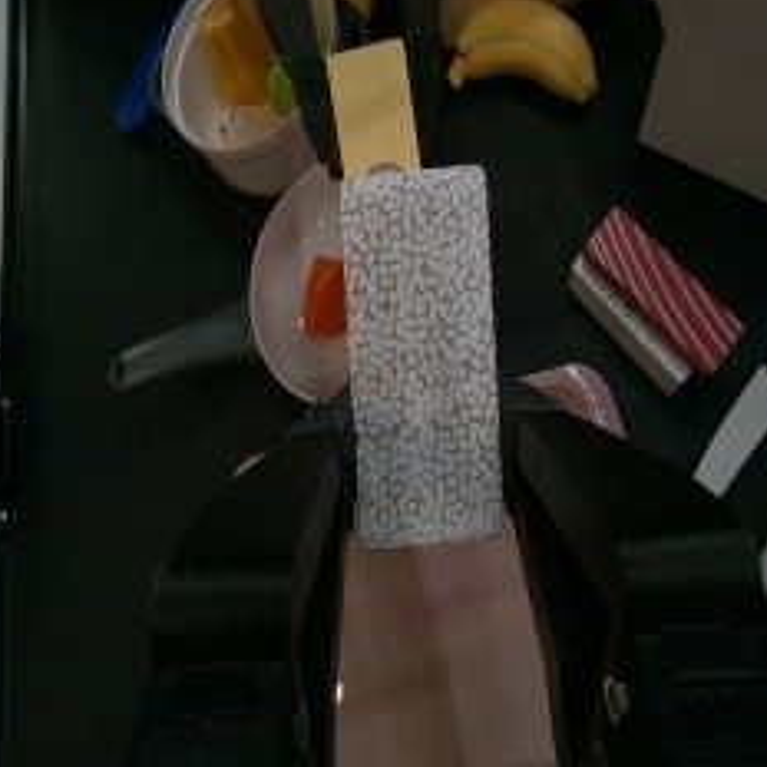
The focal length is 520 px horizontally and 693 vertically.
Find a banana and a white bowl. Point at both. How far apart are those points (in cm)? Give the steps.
Banana: at (533, 41), depth ≈ 32.3 cm
White bowl: at (266, 166), depth ≈ 35.0 cm
Gap across the image ≈ 18.2 cm
Depth gap = 35.0 - 32.3 = 2.7 cm
Total distance = √(gap across the image² + depth gap²) = √(18.2² + 2.7²) = 18.4 cm
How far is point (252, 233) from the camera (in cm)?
36.8
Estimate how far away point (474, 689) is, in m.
0.249
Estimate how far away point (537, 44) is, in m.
0.322
